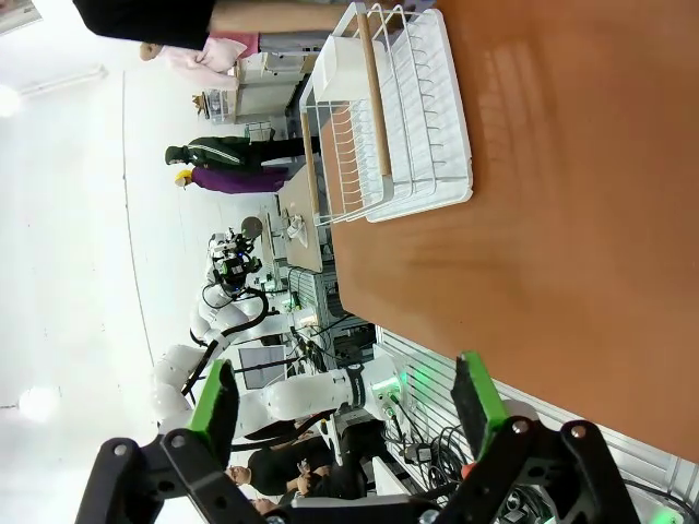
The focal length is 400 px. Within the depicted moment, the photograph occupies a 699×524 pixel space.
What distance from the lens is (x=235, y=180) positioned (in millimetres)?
4311

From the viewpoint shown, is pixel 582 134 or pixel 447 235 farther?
pixel 447 235

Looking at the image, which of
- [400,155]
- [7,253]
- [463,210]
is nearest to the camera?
[463,210]

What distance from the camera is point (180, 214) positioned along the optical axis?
4.550 metres

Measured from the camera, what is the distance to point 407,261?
0.788 m

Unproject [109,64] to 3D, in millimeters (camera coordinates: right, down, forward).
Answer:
(-3093, -2642, 3935)

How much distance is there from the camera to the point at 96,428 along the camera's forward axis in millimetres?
4025

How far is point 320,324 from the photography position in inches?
85.80

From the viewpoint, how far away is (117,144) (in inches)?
165.46

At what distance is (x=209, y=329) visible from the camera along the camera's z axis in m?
1.203

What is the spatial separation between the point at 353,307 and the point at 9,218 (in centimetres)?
506.0

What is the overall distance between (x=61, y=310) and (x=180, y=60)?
3456 millimetres

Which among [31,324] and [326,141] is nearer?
[326,141]

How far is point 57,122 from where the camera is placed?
385.1 cm

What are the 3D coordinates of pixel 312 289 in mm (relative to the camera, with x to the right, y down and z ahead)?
(-213, 108, 2235)

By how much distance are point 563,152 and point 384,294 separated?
599 mm

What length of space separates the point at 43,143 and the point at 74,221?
3.888 feet

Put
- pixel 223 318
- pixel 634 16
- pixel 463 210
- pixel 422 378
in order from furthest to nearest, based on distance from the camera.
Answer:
pixel 223 318
pixel 422 378
pixel 463 210
pixel 634 16

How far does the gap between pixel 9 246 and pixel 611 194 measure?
567.0 cm

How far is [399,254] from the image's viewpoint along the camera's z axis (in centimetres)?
82.3

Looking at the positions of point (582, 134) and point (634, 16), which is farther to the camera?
point (582, 134)

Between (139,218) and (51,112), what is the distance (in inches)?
79.13

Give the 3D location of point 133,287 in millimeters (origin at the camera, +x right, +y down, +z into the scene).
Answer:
(-2621, 205, 4312)
